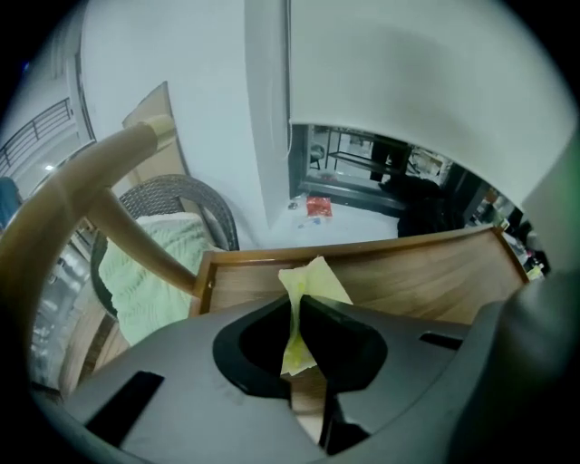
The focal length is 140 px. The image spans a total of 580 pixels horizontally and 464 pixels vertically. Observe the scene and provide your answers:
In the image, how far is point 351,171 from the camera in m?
1.27

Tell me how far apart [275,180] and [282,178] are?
5.3 centimetres

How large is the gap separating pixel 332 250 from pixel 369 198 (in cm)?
66.9

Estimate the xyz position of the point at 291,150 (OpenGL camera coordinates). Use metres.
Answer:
(-0.005, 0.332, -0.527)

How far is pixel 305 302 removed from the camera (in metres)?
0.09

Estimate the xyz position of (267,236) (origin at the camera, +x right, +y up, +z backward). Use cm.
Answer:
(-10.3, -2.5, -56.7)

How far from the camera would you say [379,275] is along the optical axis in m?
0.12

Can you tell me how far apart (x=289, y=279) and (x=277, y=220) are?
1.611 ft

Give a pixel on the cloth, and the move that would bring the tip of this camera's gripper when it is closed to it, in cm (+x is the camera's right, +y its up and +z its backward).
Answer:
[313,280], offset (1.1, 0.7, -1.1)

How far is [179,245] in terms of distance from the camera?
0.30 meters

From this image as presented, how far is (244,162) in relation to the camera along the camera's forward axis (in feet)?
1.19

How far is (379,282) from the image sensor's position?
0.390 feet

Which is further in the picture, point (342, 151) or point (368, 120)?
point (342, 151)

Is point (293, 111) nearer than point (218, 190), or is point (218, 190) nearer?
point (293, 111)

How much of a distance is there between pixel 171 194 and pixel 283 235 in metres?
0.46

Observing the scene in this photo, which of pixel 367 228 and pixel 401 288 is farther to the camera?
pixel 367 228

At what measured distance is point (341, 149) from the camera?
4.314ft

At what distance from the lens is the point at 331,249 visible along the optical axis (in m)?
0.13
